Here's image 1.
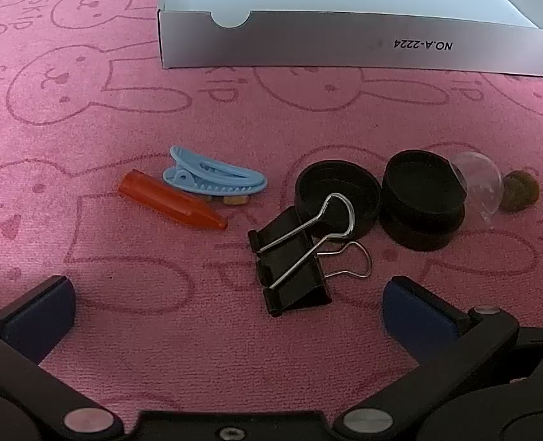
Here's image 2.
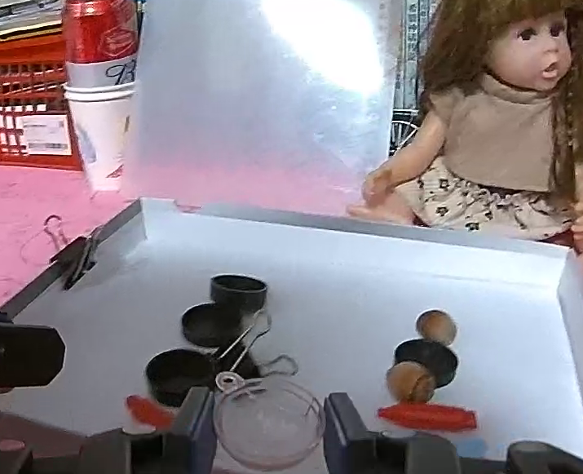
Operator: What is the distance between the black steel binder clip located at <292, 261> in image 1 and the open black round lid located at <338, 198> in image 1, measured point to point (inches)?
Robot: 1.2
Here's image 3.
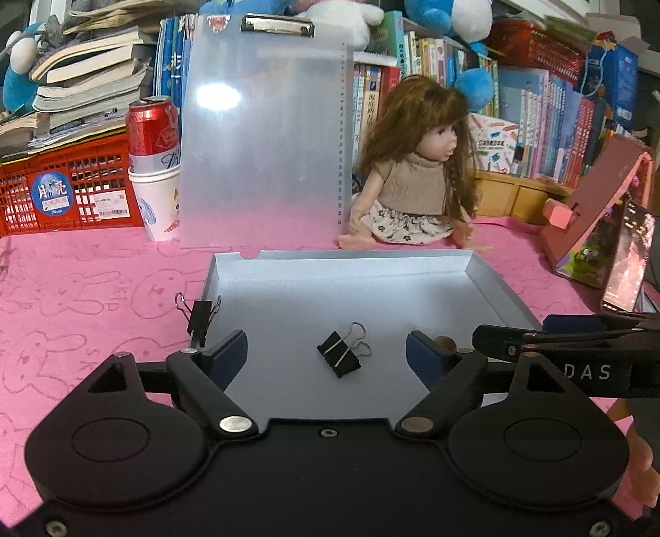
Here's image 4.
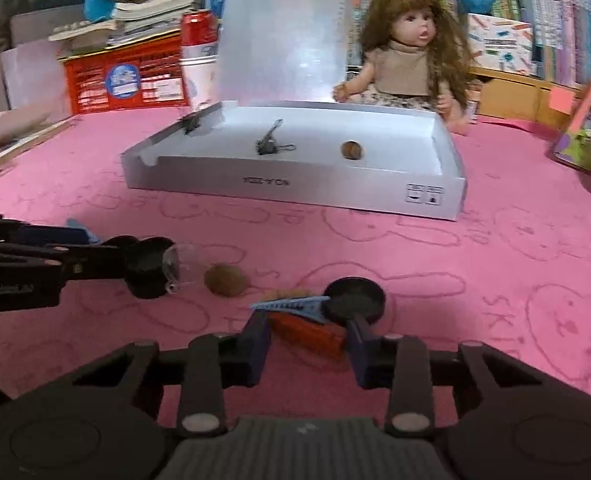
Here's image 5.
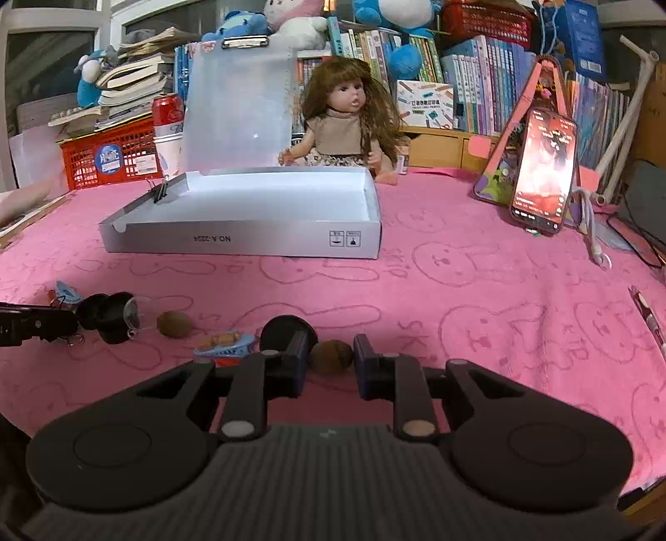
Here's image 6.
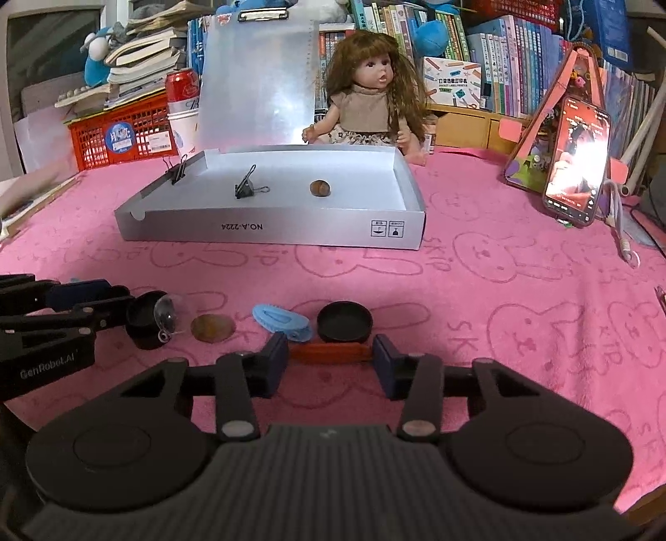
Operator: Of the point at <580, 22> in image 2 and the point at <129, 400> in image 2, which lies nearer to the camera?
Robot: point at <129, 400> in image 2
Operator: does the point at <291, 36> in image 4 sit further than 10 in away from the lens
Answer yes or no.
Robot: yes
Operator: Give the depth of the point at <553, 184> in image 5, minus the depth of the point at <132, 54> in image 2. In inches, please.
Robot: -7.2
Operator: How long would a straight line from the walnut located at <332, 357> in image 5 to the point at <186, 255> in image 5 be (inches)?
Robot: 7.6
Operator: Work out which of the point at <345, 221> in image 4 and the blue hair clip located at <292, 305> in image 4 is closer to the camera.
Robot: blue hair clip located at <292, 305> in image 4
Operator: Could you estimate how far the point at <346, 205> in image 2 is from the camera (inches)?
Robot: 18.8
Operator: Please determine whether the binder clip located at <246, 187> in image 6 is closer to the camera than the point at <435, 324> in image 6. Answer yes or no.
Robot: no
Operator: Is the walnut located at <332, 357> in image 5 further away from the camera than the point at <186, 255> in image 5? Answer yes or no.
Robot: no
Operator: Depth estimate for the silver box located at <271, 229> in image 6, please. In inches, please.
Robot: 10.0
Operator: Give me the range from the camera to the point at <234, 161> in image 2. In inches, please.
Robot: 19.5
